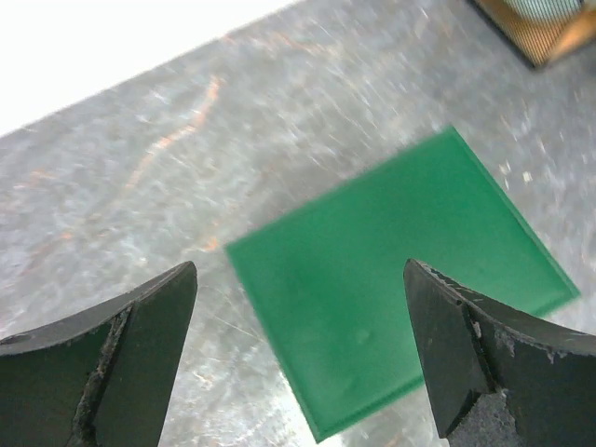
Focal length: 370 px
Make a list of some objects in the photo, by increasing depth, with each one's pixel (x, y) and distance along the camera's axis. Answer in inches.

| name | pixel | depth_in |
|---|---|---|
| green tray | [322, 280] | 11.5 |
| mesh basket | [544, 31] | 15.8 |

